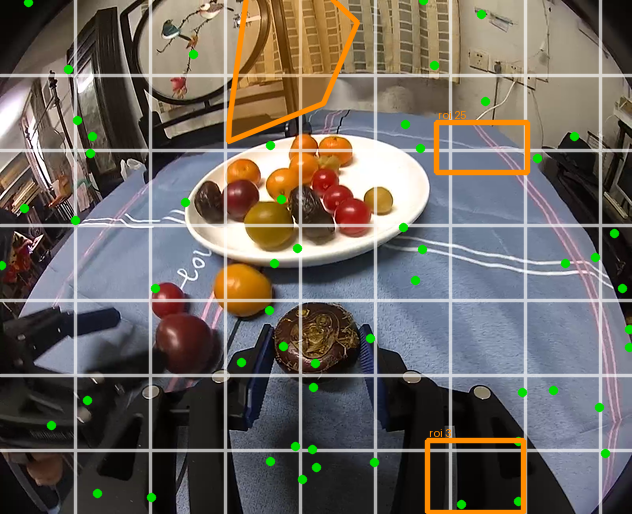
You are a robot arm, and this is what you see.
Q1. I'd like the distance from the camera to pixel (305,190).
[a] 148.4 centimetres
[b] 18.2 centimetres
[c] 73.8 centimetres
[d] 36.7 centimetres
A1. b

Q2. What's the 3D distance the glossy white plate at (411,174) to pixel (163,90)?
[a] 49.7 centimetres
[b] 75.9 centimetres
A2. a

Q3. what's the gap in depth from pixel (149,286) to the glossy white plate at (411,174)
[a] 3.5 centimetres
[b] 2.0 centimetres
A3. a

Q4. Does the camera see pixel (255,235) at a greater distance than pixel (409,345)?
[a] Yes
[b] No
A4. a

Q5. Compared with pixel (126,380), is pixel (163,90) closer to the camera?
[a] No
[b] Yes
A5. a

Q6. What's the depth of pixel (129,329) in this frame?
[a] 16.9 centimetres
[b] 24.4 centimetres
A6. a

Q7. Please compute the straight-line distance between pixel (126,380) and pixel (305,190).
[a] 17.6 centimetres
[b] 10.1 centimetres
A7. a

